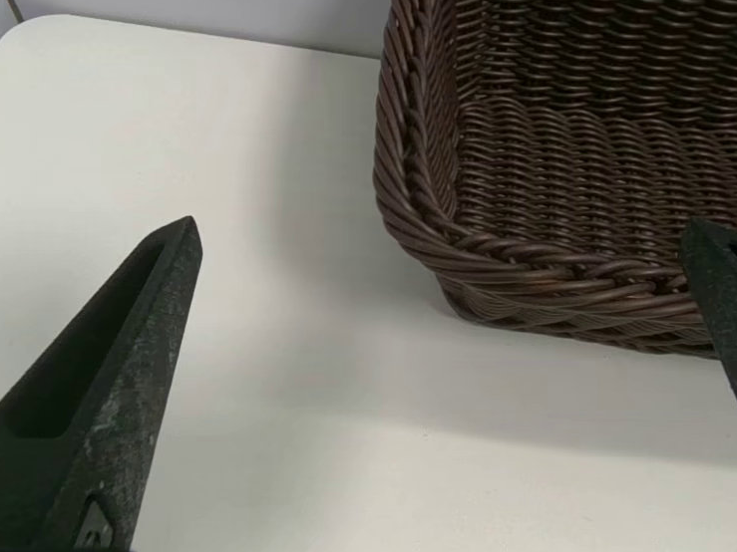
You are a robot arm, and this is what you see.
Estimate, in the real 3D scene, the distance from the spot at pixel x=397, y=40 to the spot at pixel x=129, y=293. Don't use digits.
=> sixteen centimetres
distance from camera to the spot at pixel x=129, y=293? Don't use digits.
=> ten centimetres
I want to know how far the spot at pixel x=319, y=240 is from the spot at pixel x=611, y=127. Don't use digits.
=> sixteen centimetres
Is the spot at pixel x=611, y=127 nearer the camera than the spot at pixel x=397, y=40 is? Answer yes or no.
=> no
